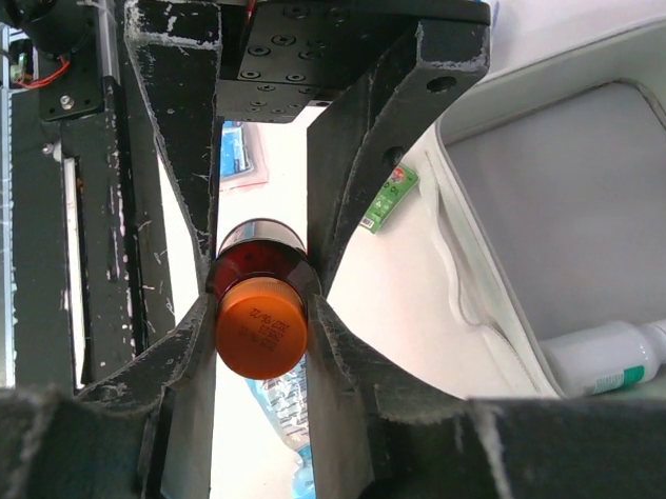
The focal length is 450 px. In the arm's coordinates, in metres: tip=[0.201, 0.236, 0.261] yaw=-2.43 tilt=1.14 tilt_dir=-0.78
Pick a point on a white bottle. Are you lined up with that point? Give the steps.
White bottle: at (608, 357)
Spot straight below the gripper: (263, 304)
Error right in the picture ≈ 0.207 m
Error up in the picture ≈ -0.017 m
Picture right, in the arm's axes = (cos(yaw), sin(yaw)) = (cos(-2.43), sin(-2.43)) = (-0.757, -0.653)
Picture up, in the arm's axes = (-sin(yaw), cos(yaw)) = (0.653, -0.757)
Move = error right · picture right + error up · picture up = 0.207 · (-0.757, -0.653) + (-0.017) · (0.653, -0.757) = (-0.168, -0.122) m
Target = tip + move = (0.201, 0.236) + (-0.168, -0.122) = (0.033, 0.114) m
Distance to move = √((-0.168)² + (-0.122)²) = 0.208 m
Lined up (within 0.02 m)? 0.208 ≥ 0.02, so no
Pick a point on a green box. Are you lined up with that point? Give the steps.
Green box: at (406, 176)
Spot straight below the gripper: (263, 304)
Error right in the picture ≈ 0.085 m
Error up in the picture ≈ 0.140 m
Picture right, in the arm's axes = (cos(yaw), sin(yaw)) = (cos(-2.43), sin(-2.43)) = (-0.757, -0.653)
Picture up, in the arm's axes = (-sin(yaw), cos(yaw)) = (0.653, -0.757)
Move = error right · picture right + error up · picture up = 0.085 · (-0.757, -0.653) + 0.140 · (0.653, -0.757) = (0.027, -0.161) m
Target = tip + move = (0.201, 0.236) + (0.027, -0.161) = (0.228, 0.075) m
Distance to move = √(0.027² + (-0.161)²) = 0.163 m
Lined up (within 0.02 m)? 0.163 ≥ 0.02, so no
